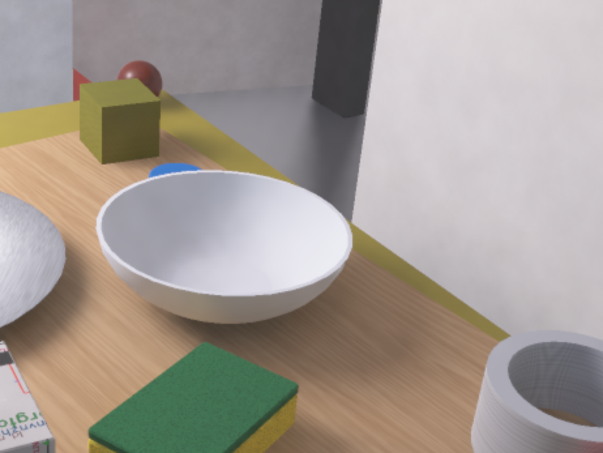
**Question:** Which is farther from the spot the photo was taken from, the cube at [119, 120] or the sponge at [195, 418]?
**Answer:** cube

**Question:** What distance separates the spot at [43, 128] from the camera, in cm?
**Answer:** 90.7

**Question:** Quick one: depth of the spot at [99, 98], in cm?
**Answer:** 85.0

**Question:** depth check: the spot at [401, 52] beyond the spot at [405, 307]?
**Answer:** Yes

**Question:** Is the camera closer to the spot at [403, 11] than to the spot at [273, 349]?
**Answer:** No

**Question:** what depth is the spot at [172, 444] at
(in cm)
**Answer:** 53.3

